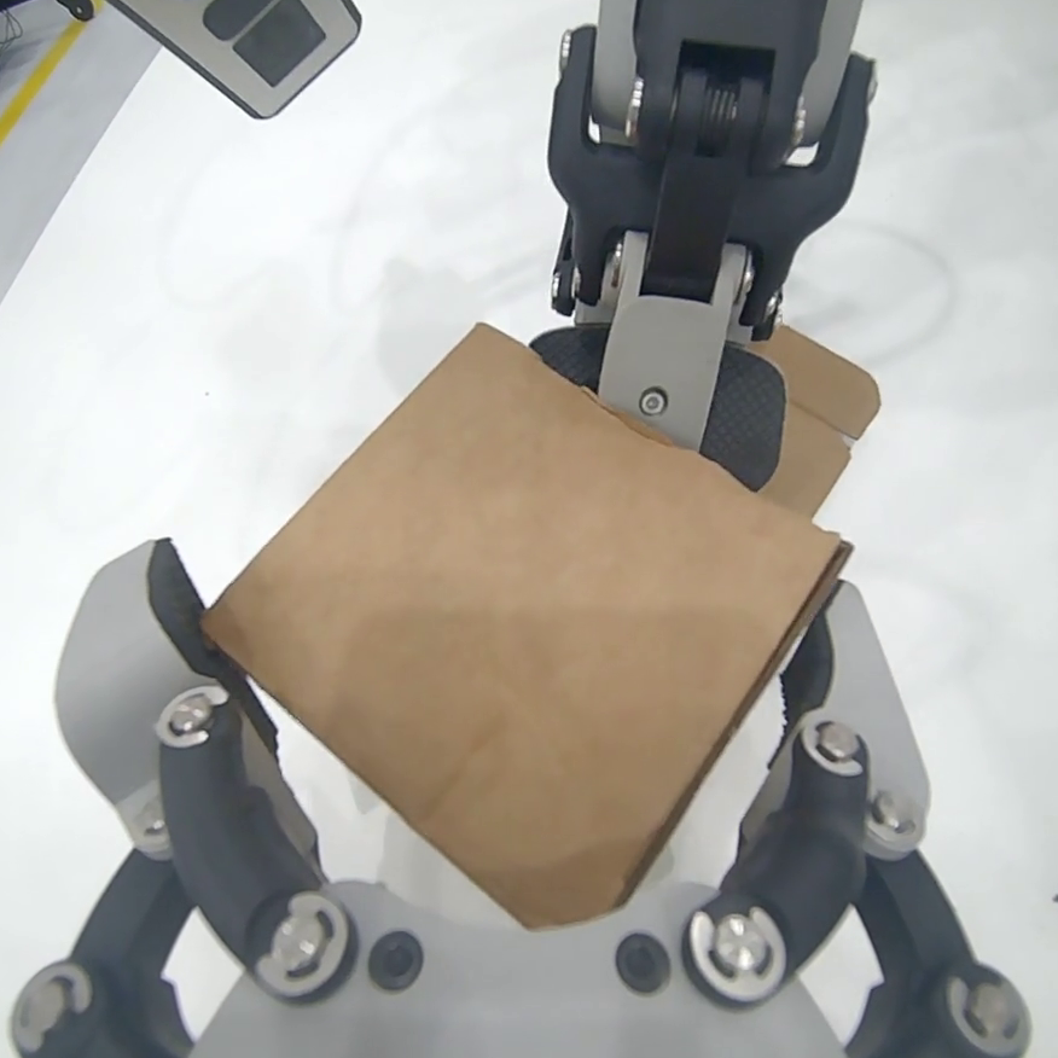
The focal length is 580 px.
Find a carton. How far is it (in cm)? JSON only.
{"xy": [536, 742], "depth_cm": 8.4}
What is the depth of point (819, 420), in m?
0.182
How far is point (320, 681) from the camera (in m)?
0.091
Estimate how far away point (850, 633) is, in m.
0.101
